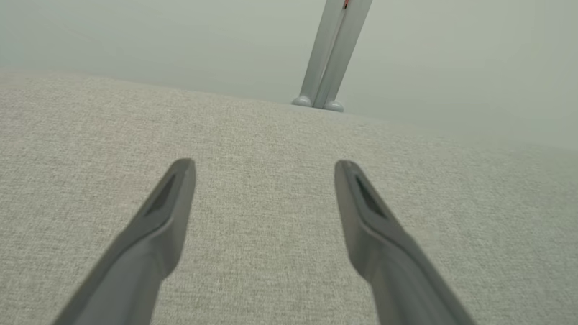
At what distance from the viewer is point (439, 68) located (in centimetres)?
69.6

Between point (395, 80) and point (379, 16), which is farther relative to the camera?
point (395, 80)

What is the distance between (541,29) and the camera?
2.186 feet

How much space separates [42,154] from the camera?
227 mm

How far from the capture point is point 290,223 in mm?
232

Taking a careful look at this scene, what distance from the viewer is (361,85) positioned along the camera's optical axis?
0.702 metres

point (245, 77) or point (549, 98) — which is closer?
point (245, 77)

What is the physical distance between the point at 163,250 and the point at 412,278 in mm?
52

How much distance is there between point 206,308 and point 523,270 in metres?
0.218

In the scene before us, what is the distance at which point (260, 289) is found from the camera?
7.49 inches

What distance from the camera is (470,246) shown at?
258 millimetres

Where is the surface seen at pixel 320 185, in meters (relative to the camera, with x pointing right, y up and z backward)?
(0.024, -0.017, -0.271)

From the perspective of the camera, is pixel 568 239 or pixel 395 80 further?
pixel 395 80

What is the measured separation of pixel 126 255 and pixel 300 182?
0.674 ft

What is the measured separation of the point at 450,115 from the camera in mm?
764

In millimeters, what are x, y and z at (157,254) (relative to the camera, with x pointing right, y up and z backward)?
(-29, -20, -74)

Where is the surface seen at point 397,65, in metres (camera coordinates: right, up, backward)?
(0.207, 0.187, -0.683)

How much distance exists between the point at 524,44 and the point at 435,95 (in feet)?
0.584

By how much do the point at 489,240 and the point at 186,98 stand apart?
28.8cm

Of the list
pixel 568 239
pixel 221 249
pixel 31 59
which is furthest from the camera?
pixel 31 59

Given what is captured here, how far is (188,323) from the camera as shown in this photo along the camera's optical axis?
0.545ft

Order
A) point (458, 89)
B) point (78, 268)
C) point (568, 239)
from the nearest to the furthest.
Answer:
1. point (78, 268)
2. point (568, 239)
3. point (458, 89)

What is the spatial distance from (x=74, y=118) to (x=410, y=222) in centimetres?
27.4
